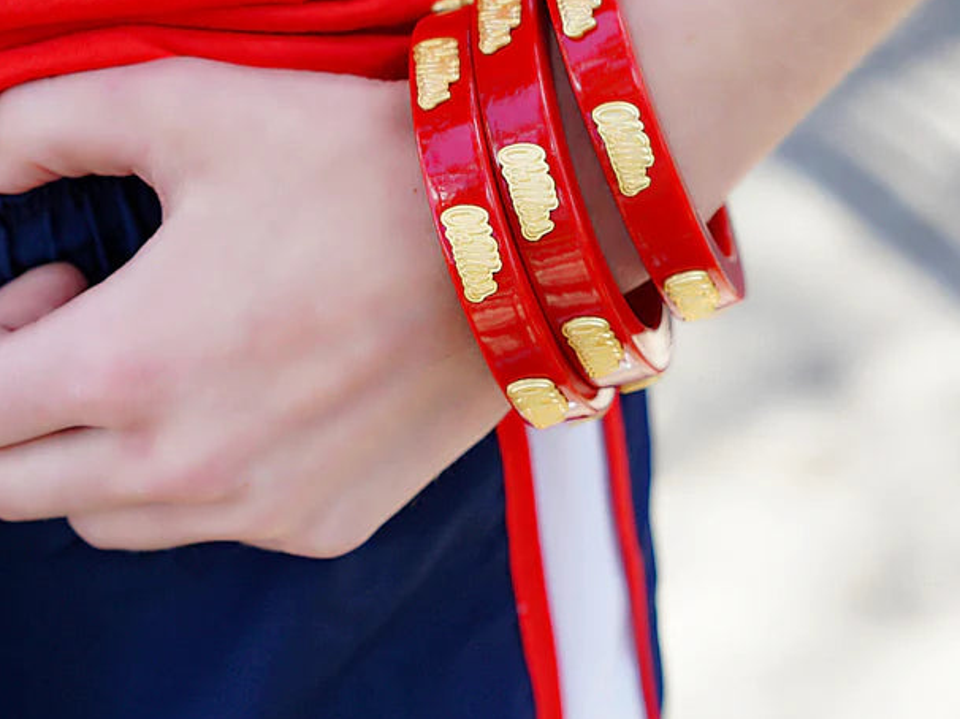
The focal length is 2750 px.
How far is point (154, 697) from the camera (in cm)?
46.4
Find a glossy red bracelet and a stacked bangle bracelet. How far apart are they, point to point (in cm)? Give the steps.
Glossy red bracelet: pixel (483, 227), depth ≈ 41.6 cm
Stacked bangle bracelet: pixel (540, 192), depth ≈ 41.9 cm
Difference in the image plane ≈ 1.0 cm
Depth difference = 41.9 - 41.6 = 0.3 cm
Total distance = √(difference in the image plane² + depth difference²) = √(1.0² + 0.3²) = 1.0 cm
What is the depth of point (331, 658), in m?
0.459
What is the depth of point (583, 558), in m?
0.484
